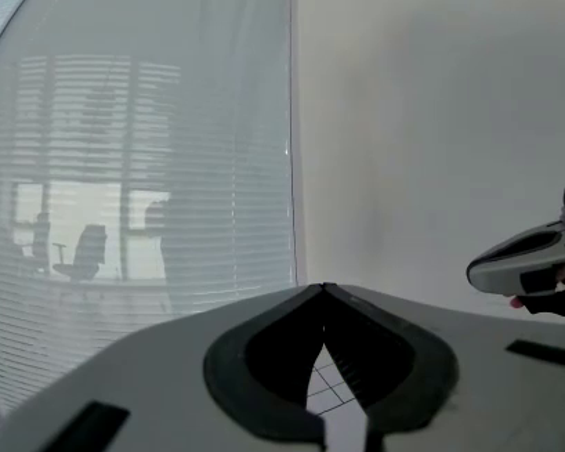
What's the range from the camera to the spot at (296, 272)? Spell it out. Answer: Five hundred sixty-two millimetres
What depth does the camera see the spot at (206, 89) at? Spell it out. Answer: Four hundred seventy-two millimetres
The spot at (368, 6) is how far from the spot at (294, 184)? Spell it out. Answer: Eight hundred forty-five millimetres
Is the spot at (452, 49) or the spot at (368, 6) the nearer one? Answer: The spot at (452, 49)
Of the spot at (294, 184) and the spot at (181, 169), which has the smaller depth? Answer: The spot at (181, 169)
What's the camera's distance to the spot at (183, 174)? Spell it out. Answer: Four hundred seventy-three millimetres
